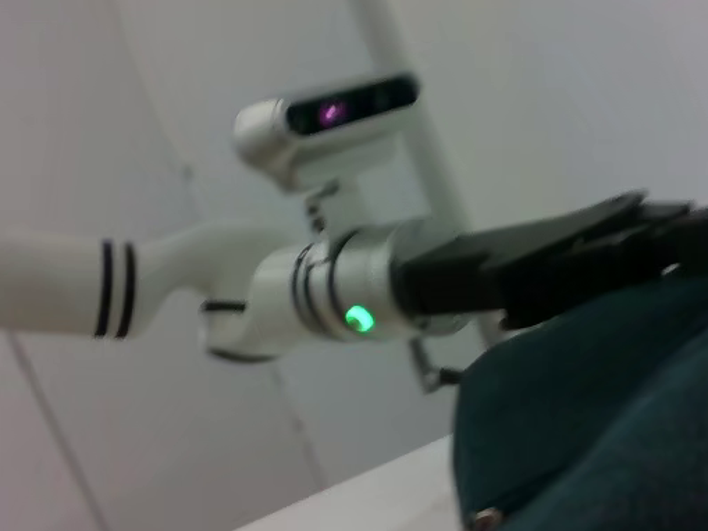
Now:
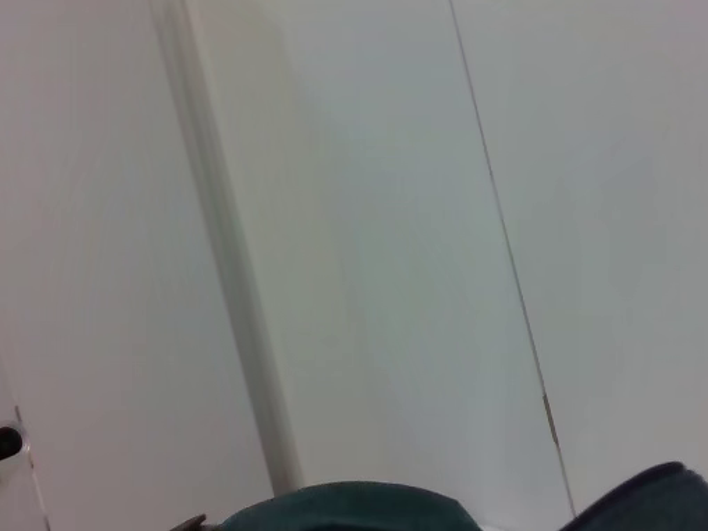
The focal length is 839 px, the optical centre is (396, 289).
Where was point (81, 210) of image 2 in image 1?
[258, 61]
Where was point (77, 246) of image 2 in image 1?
[260, 98]
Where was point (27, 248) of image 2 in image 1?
[215, 105]
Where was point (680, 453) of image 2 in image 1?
out of view
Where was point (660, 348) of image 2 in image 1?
out of view
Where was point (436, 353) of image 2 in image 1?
[646, 145]
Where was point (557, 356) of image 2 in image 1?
out of view
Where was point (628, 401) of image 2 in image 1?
out of view
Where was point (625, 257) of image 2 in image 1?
out of view
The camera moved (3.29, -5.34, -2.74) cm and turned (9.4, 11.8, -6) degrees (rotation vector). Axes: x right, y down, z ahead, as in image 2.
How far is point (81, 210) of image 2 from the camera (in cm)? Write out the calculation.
Same point in image 1: (258, 61)
Lens distortion: small
Corrected for the turn = (258, 61) rotated by (-9.4, -11.8, 6) degrees = (98, 173)
Shift in y = 173 - 210 = -37 px
Pixels from centre = 173 - 289 = -116 px
Depth = (focal length * move down - pixels from centre * move ahead) / shift = (839 * (-5.34) - (-116) * (-2.74)) / (-37) = (-4480.26 - 317.84) / (-37) = -4798.1 / (-37) = 129.7 cm
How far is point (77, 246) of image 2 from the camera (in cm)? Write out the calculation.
Same point in image 1: (260, 98)
Lens distortion: small
Corrected for the turn = (260, 98) rotated by (-9.4, -11.8, 6) degrees = (94, 210)
Shift in y = 210 - 246 = -36 px
Pixels from centre = 210 - 289 = -79 px
Depth = (focal length * move down - pixels from centre * move ahead) / shift = (839 * (-5.34) - (-79) * (-2.74)) / (-36) = (-4480.26 - 216.46) / (-36) = -4696.72 / (-36) = 130.5 cm
